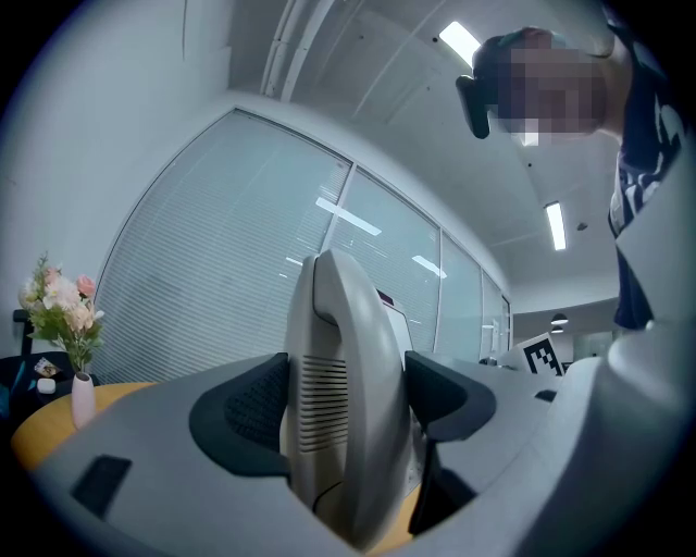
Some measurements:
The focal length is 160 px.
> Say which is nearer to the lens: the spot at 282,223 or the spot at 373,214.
spot at 282,223
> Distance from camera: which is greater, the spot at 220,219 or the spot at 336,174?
spot at 336,174
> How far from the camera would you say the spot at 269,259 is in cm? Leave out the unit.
79
